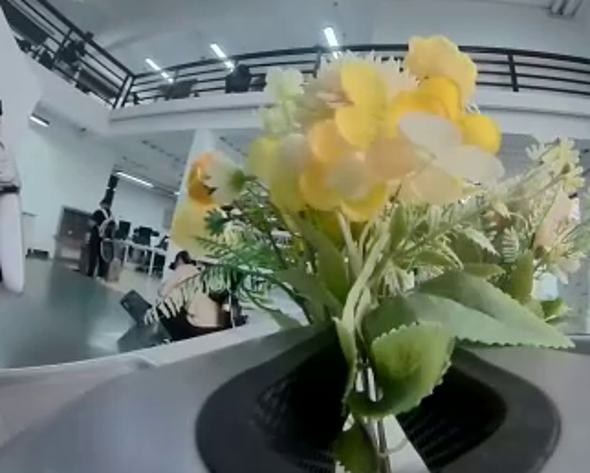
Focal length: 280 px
What's the camera depth reading for the surface at <464, 10> in centimetres? -> approx. 256 cm
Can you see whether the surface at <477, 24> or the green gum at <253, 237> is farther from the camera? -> I don't see any green gum in this image.
Do you see a railed balcony anywhere? (Y/N) -> Y
